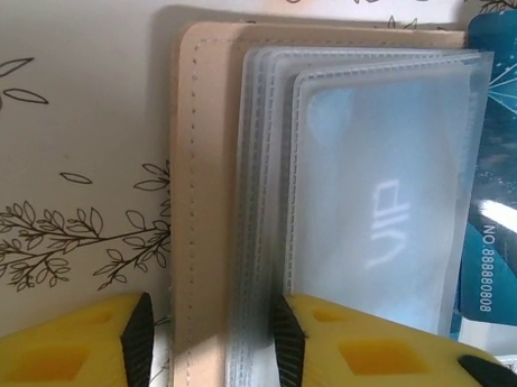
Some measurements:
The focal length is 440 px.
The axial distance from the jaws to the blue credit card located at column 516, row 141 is 28 millimetres.
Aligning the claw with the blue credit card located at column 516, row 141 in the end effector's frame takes 75 millimetres right and 28 millimetres up.
